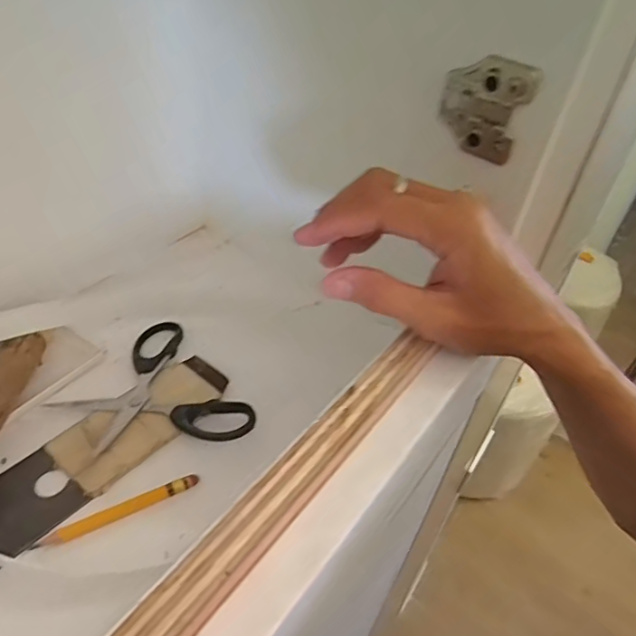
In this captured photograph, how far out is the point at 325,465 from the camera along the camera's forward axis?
22.9 cm

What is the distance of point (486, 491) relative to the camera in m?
1.579

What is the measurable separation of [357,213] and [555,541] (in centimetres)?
160.6

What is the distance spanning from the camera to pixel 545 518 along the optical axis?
1.530 metres

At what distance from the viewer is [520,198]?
327 mm

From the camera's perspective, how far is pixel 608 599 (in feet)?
4.892

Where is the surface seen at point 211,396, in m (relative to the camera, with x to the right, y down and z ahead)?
(-0.072, 0.053, 0.360)

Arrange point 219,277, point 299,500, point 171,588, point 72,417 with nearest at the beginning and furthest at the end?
point 171,588 → point 299,500 → point 72,417 → point 219,277

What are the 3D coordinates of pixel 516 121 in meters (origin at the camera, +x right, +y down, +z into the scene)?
(0.111, -0.110, 0.295)

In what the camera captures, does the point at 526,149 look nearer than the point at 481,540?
Yes

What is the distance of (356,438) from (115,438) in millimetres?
170

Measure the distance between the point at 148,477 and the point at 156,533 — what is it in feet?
0.114

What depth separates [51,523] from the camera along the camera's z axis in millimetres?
290

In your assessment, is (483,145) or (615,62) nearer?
(615,62)

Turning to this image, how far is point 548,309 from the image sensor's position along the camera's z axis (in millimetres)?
281

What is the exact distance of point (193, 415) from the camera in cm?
34.2

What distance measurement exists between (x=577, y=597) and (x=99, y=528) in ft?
5.482

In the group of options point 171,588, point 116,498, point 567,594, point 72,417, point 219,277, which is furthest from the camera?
point 567,594

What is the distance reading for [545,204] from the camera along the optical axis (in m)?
0.325

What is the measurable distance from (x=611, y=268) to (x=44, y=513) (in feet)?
6.451

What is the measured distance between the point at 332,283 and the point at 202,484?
0.147 meters

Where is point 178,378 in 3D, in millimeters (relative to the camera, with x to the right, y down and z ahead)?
(-97, 42, 370)

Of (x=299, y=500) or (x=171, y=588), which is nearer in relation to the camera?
(x=171, y=588)
